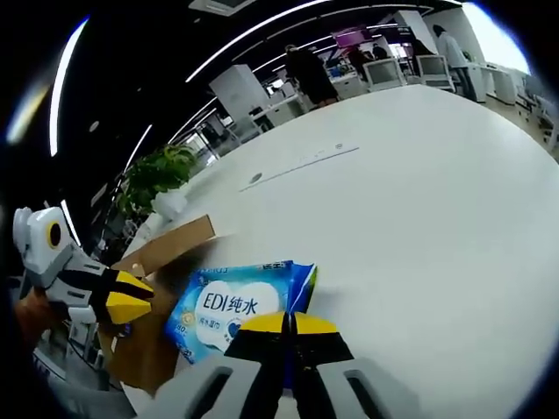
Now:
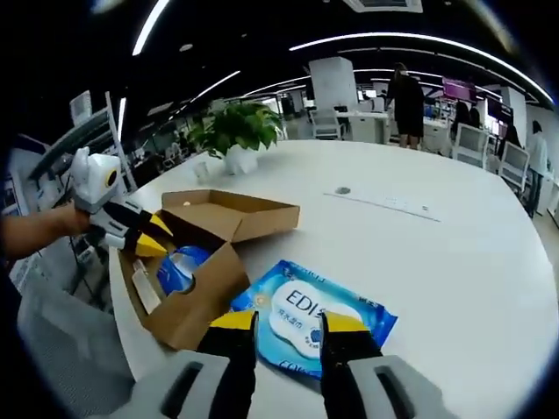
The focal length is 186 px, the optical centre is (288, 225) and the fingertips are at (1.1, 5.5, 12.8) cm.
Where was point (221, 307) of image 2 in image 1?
[160, 337]
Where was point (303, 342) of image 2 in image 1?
[224, 341]
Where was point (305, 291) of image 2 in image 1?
[216, 289]
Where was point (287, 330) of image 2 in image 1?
[210, 336]
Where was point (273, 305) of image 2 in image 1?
[196, 317]
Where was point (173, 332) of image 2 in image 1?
[139, 375]
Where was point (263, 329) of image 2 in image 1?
[195, 343]
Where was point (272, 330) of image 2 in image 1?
[199, 341]
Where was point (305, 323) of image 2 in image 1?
[222, 321]
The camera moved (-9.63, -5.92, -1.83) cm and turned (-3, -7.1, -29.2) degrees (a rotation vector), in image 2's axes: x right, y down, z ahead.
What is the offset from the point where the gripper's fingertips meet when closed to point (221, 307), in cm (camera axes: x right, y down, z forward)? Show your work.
Match in image 1: (160, 337)
Lens distortion: too large to triangulate
Depth by eye ≈ 22.7 cm
Right of the camera ≈ -9.2 cm
Down from the camera ≈ 11.2 cm
Offset = (right, down, depth) - fingertips = (-9.2, 11.2, 22.7) - (1.1, 5.5, 12.8) = (-10.3, 5.7, 9.9) cm
Between the fingers? no
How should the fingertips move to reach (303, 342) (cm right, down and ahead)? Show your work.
Match in image 1: (224, 341)
Lens distortion: too large to triangulate
Depth by eye ≈ 16.3 cm
Right of the camera ≈ 1.5 cm
Down from the camera ≈ 11.9 cm
Offset = (right, down, depth) - fingertips = (1.5, 11.9, 16.3) - (1.1, 5.5, 12.8) = (0.4, 6.4, 3.5) cm
Between the fingers? no
